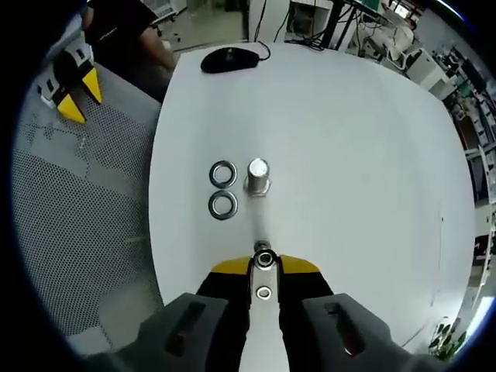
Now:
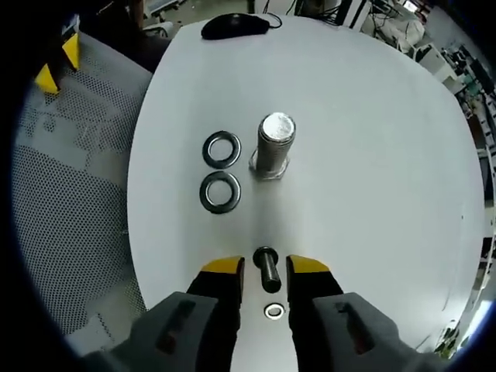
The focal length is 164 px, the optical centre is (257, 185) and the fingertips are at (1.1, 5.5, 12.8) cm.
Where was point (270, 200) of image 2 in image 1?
[260, 210]
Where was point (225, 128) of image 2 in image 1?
[225, 157]
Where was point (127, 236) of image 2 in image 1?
[148, 241]
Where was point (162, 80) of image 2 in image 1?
[170, 113]
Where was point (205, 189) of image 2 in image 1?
[212, 203]
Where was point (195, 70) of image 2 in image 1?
[198, 106]
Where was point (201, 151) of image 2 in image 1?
[208, 175]
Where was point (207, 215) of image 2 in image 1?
[214, 222]
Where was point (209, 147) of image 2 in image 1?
[214, 173]
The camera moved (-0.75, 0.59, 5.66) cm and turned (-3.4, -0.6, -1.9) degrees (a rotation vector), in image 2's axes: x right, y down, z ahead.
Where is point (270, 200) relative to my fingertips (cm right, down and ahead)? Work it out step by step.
Same point in image 1: (260, 210)
Lens distortion: small
Corrected for the turn = (260, 210) rotated by (3.4, 0.6, 1.9) degrees = (261, 200)
Parallax in x = 261 - 270 = -9 px, too small to triangulate
Estimated depth ~ 13.8 cm
Right of the camera = (x - centre x) * depth / focal length = (270 - 257) * 13.8 / 164 = 1.1 cm
Down from the camera = (y - centre y) * depth / focal length = (200 - 185) * 13.8 / 164 = 1.3 cm
From the fingertips = (right, down, depth) - fingertips = (1.1, 1.3, 13.8) - (1.1, 5.5, 12.8) = (0.0, -4.2, 1.0) cm
Is that point where the fingertips would close? no
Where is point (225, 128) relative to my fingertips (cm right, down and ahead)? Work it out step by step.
Same point in image 1: (225, 157)
Lens distortion: too large to triangulate
Estimated depth ~ 14.9 cm
Right of the camera ~ -3.0 cm
Down from the camera ~ -5.6 cm
From the fingertips = (right, down, depth) - fingertips = (-3.0, -5.6, 14.9) - (1.1, 5.5, 12.8) = (-4.1, -11.1, 2.1) cm
Is that point where the fingertips would close? no
